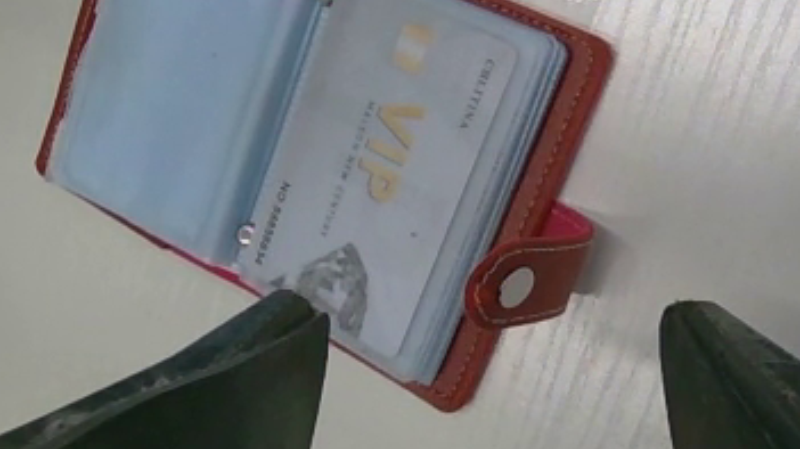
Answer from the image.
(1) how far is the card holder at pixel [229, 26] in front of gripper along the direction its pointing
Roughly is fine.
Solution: About 11 cm along the axis.
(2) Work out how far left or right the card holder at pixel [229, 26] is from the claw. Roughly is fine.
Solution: Just about 7 cm left.
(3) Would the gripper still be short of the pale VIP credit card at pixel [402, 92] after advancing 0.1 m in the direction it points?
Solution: Nope.
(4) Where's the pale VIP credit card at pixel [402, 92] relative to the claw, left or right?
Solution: The answer is left.
